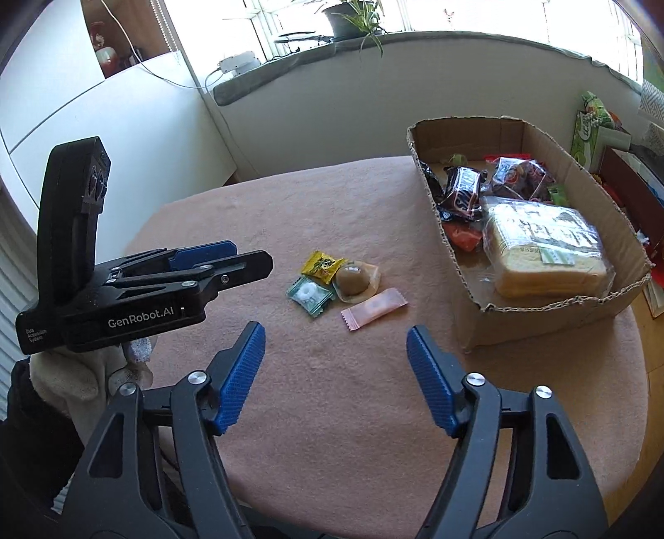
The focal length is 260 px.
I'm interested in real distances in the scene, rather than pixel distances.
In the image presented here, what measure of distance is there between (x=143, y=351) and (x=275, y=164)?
80.7cm

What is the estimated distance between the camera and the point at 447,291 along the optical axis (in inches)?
7.30

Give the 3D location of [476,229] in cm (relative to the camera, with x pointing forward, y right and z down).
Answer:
(18.2, 11.5, -2.5)

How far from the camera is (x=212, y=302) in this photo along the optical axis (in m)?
0.251

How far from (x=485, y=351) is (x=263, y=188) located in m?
0.372

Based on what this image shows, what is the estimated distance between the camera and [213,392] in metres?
0.068

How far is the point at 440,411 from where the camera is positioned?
70 millimetres

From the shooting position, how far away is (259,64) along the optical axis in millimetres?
649

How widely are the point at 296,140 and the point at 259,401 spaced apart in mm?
751

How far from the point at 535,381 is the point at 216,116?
0.970 meters

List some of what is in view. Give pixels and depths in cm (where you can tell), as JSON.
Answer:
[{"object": "window ledge", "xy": [290, 66]}, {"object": "potted plant", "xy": [353, 18]}, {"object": "pink-covered table", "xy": [290, 414], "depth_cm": 15.4}, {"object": "cardboard box", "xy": [539, 319], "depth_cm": 10.0}, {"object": "red box", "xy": [631, 186]}, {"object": "white plug box", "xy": [238, 63], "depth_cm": 60.2}]

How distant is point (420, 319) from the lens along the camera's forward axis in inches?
6.99

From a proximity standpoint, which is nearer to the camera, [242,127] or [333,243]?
[333,243]

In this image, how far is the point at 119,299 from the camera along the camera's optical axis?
0.086 m

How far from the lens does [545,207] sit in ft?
0.523

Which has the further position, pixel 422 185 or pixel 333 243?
pixel 422 185

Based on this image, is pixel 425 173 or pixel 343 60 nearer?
pixel 425 173

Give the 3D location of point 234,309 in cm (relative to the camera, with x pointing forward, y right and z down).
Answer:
(23.6, -9.8, 4.8)
